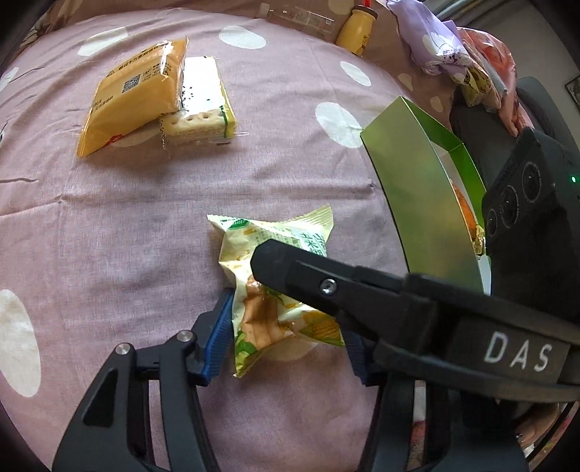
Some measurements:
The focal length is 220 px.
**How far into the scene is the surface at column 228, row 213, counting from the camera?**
13.4 cm

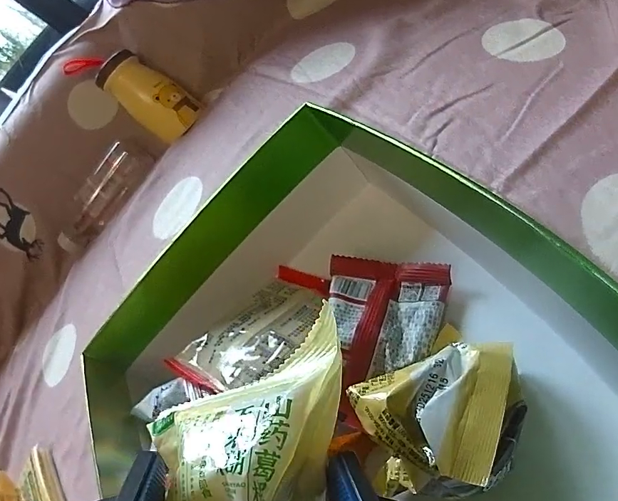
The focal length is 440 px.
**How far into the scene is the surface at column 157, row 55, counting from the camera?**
49.7 cm

